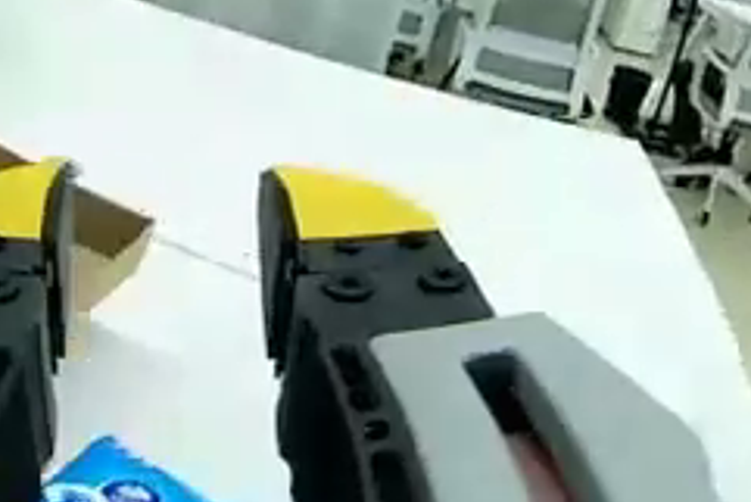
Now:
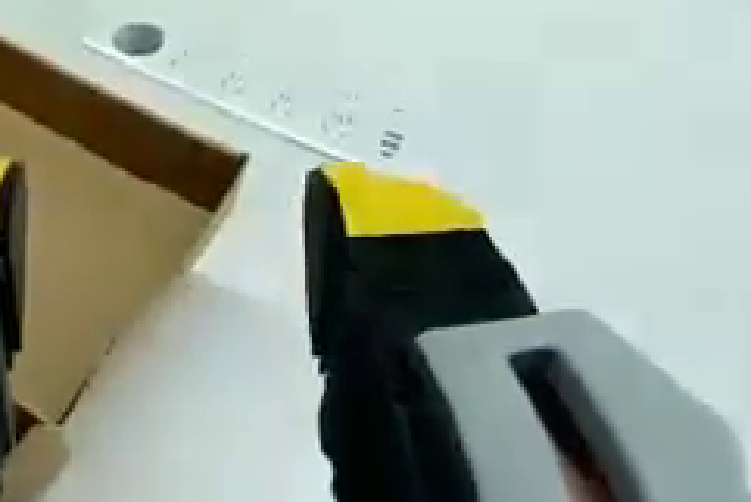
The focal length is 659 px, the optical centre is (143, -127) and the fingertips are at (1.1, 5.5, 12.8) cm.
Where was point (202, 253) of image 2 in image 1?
[116, 294]
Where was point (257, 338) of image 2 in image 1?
[160, 375]
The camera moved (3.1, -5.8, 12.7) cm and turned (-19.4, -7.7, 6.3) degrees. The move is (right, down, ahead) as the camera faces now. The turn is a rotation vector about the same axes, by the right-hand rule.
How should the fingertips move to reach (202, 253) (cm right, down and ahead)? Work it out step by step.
In image 1: (116, 294)
Lens distortion: too large to triangulate
Estimated depth ≈ 29.1 cm
Right of the camera ≈ 3.0 cm
Down from the camera ≈ 19.2 cm
Offset = (right, down, depth) - fingertips = (3.0, 19.2, 29.1) - (1.1, 5.5, 12.8) = (1.9, 13.7, 16.3) cm
Is that point where the fingertips would close? no
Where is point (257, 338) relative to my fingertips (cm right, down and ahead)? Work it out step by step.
In image 1: (160, 375)
Lens distortion: too large to triangulate
Estimated depth ≈ 28.4 cm
Right of the camera ≈ 6.1 cm
Down from the camera ≈ 24.9 cm
Offset = (right, down, depth) - fingertips = (6.1, 24.9, 28.4) - (1.1, 5.5, 12.8) = (5.0, 19.4, 15.6) cm
Is that point where the fingertips would close? no
